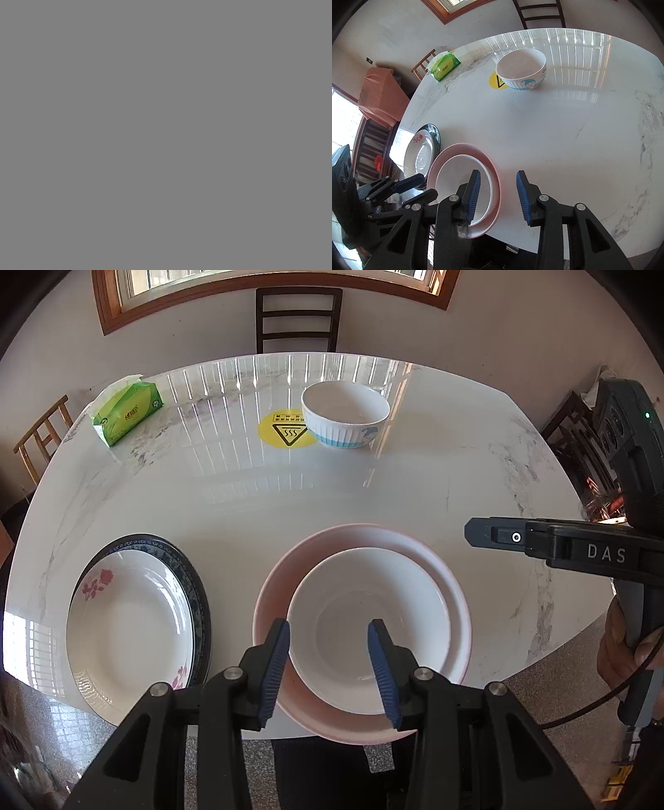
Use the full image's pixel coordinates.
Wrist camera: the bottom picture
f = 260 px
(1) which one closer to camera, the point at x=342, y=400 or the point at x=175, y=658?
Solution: the point at x=175, y=658
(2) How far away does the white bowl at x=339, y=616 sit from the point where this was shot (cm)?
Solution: 22.8cm
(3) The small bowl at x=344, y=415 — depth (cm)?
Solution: 33.5cm
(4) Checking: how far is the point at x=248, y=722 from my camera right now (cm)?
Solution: 6.3cm
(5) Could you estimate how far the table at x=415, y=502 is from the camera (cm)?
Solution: 30.0cm
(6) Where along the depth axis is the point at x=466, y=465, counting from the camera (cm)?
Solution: 34.6cm
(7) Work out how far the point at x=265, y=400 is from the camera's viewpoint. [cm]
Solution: 36.1cm
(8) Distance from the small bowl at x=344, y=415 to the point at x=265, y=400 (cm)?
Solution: 14.4cm
